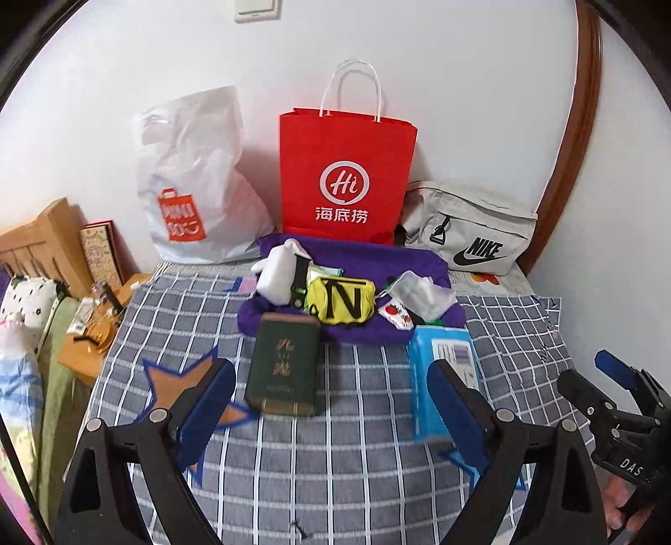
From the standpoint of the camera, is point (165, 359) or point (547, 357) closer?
point (165, 359)

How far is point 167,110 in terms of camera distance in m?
0.23

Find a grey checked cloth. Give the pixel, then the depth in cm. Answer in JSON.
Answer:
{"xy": [378, 461], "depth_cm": 26.5}

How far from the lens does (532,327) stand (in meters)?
0.44

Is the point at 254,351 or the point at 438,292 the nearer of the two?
the point at 254,351

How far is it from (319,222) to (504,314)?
0.43 metres

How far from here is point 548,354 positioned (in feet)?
1.26

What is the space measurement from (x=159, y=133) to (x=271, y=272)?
27.9cm

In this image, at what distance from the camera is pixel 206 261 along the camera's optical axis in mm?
458

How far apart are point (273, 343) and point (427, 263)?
34.8cm

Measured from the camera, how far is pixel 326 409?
311 millimetres

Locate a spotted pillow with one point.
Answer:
(25,302)

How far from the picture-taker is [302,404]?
0.26 m

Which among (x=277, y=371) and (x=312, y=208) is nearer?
(x=277, y=371)

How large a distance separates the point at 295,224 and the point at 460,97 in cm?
46.1

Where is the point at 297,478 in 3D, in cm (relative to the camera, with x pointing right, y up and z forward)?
(-4.0, -21.9, 24.2)

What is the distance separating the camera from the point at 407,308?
1.385 feet

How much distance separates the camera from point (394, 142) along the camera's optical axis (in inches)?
14.44

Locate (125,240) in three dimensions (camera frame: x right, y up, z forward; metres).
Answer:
(-0.638, 0.160, 0.601)
